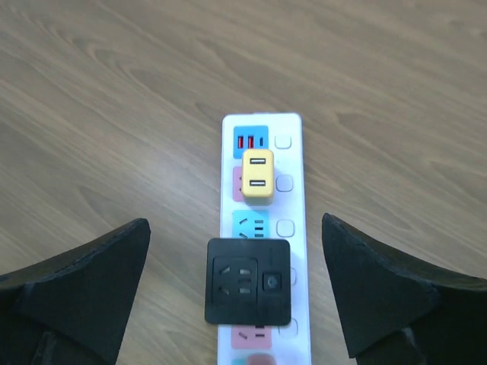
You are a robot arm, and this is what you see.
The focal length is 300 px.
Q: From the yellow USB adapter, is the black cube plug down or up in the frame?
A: down
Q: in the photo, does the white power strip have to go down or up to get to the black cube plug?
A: down
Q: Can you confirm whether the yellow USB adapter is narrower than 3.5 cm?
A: yes
